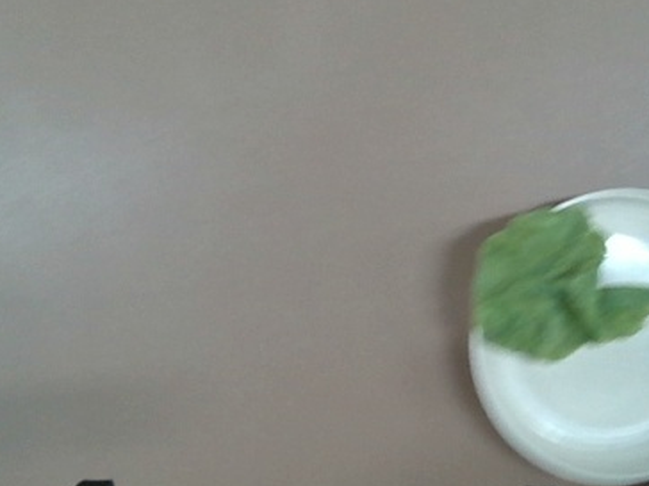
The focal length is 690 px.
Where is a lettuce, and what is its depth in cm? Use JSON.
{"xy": [546, 283], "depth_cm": 46.2}
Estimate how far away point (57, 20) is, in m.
0.462
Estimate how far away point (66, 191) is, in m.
0.467
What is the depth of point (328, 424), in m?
0.483
